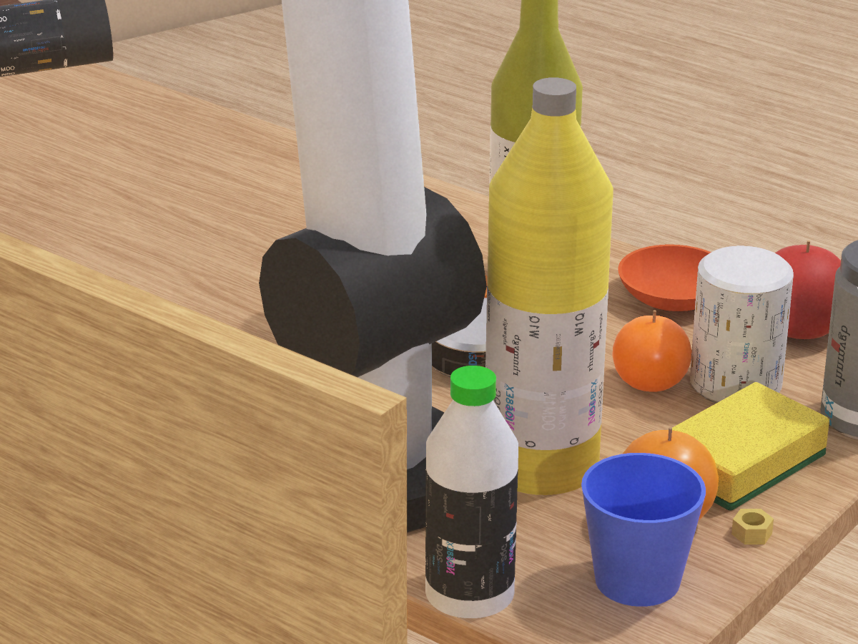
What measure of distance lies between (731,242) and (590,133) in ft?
1.490

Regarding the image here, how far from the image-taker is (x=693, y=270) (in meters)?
1.899

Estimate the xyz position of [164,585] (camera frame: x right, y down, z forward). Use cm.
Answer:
(-14.5, 14.4, 118.9)

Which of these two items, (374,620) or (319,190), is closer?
(374,620)

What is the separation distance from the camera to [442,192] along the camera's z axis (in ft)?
6.734

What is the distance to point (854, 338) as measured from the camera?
1639 mm

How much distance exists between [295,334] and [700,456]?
301mm

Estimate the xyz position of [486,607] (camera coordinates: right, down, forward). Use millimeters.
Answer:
(39, 195, 1486)

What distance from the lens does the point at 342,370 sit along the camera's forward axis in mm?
1502

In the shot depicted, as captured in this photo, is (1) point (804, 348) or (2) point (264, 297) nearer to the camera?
(2) point (264, 297)

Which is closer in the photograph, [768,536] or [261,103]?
[768,536]

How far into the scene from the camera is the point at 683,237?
11.401ft

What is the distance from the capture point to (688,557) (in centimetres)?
155.0

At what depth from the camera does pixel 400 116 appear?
4.796 feet

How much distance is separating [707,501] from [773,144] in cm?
229.9

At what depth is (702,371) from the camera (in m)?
1.722

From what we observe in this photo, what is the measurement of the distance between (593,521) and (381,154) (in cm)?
28.7

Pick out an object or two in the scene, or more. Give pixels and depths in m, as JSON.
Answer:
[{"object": "bottle", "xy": [471, 501], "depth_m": 1.440}, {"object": "nut", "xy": [752, 526], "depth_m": 1.560}]
